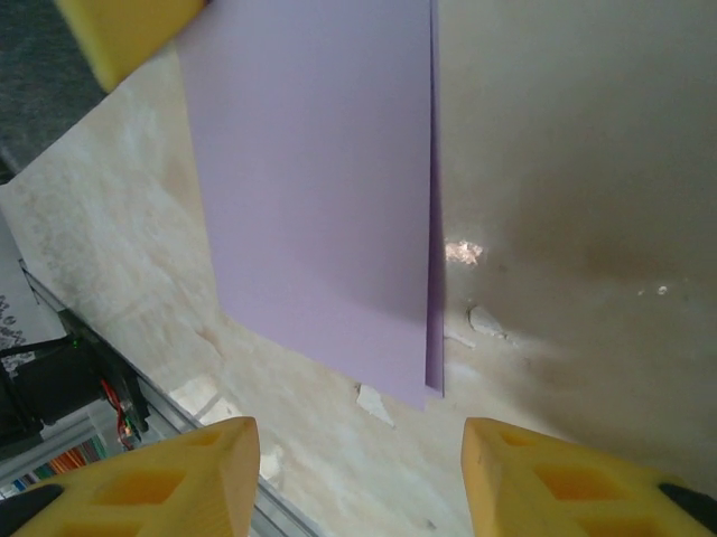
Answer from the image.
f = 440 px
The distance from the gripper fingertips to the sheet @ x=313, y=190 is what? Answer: approx 0.066 m
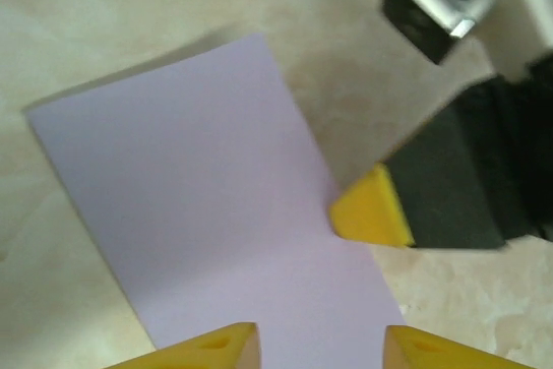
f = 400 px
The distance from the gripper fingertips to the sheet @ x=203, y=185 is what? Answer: approx 0.109 m
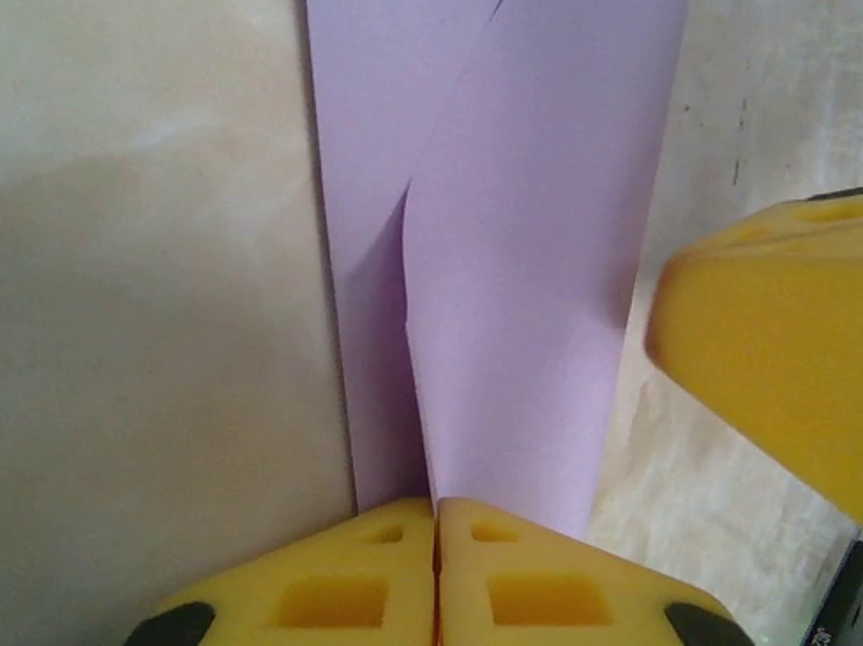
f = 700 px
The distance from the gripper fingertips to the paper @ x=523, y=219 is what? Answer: approx 0.045 m
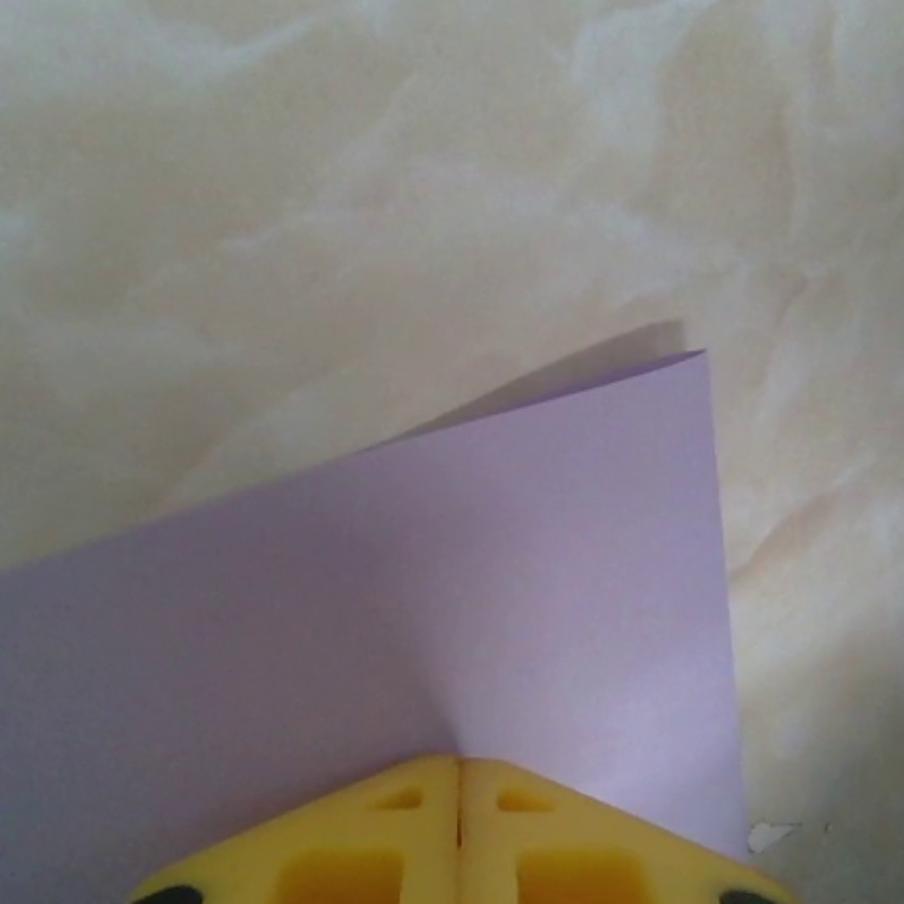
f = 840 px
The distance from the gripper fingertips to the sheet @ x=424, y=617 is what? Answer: approx 0.023 m
